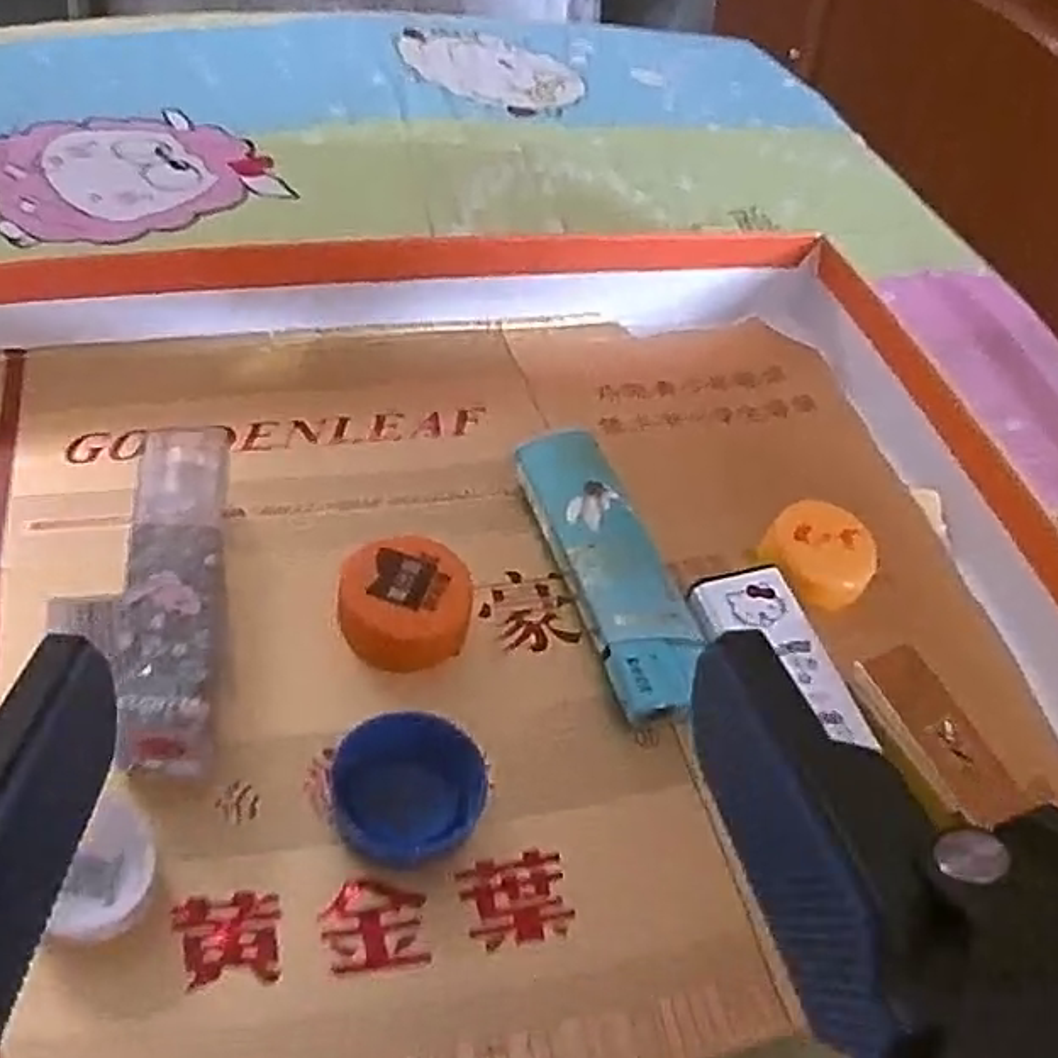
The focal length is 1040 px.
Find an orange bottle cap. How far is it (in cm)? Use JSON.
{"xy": [406, 595], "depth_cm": 22.1}
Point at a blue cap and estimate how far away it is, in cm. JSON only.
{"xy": [406, 787], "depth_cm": 19.1}
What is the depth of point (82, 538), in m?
0.239
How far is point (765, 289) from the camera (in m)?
0.332
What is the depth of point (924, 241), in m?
0.417
